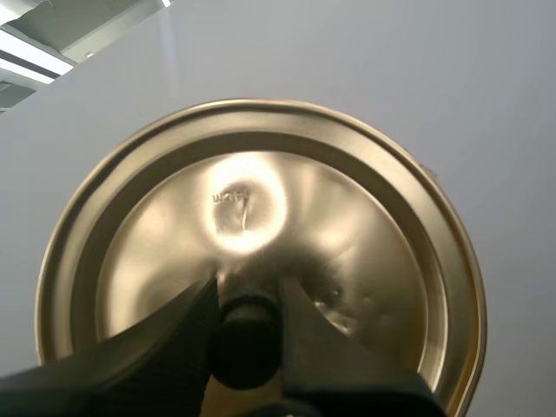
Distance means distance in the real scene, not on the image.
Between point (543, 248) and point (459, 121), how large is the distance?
16.5 centimetres

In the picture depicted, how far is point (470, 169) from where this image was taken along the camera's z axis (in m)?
0.364

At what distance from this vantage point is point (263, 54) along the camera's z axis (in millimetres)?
374

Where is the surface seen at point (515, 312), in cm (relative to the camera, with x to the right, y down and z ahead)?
(25.8, 12.0, 37.1)

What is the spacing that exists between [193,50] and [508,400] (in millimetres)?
538

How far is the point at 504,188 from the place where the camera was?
361 millimetres

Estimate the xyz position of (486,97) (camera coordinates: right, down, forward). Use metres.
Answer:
(0.224, -0.116, 0.367)

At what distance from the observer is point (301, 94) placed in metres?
0.375

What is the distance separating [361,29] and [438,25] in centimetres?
8.4

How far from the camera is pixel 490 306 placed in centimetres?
37.1

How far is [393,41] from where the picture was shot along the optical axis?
37.2 centimetres

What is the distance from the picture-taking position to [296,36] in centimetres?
37.4

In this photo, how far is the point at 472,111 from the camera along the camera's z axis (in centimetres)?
36.7

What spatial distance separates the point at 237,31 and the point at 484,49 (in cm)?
27.2

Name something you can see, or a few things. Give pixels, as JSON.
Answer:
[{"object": "lid", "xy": [252, 200]}]
